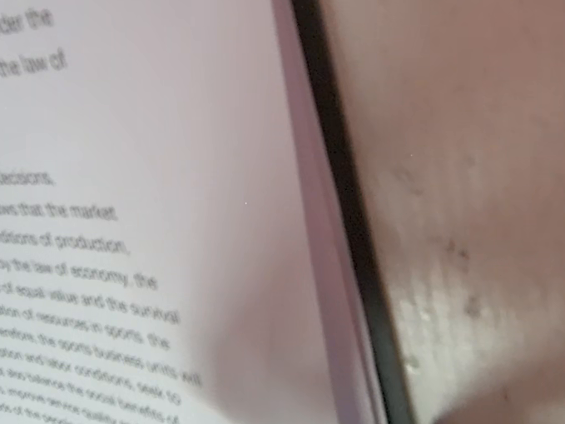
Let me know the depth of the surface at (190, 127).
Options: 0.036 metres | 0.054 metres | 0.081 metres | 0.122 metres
0.081 metres
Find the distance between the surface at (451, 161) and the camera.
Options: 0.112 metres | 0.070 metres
0.070 metres
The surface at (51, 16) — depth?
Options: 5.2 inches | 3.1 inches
3.1 inches
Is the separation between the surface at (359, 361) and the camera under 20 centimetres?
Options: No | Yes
Yes
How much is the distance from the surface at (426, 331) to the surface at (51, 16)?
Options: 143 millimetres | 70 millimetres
70 millimetres
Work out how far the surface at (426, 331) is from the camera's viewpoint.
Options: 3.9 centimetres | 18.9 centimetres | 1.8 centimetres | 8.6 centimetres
8.6 centimetres
